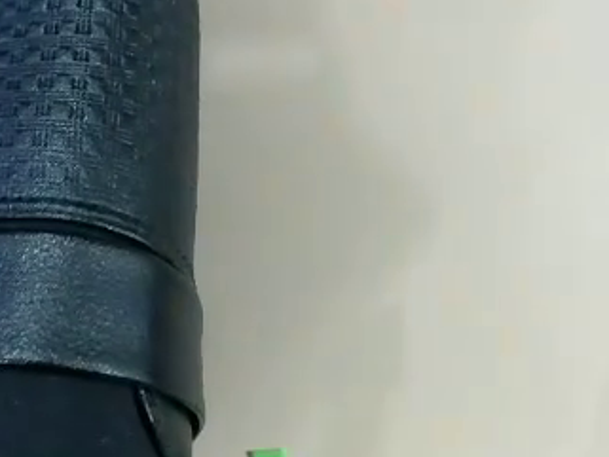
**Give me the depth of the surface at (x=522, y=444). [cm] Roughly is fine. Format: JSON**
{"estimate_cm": 24}

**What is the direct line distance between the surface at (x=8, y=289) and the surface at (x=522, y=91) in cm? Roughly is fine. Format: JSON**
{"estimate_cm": 16}

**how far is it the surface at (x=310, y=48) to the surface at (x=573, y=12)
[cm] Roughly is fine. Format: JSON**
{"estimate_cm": 9}

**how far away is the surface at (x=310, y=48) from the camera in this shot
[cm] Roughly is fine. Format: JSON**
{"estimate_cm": 19}

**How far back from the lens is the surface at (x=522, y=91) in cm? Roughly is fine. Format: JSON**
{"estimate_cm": 21}

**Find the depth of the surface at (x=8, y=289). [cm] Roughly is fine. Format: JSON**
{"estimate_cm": 10}

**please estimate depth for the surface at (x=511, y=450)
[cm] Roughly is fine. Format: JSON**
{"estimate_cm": 24}

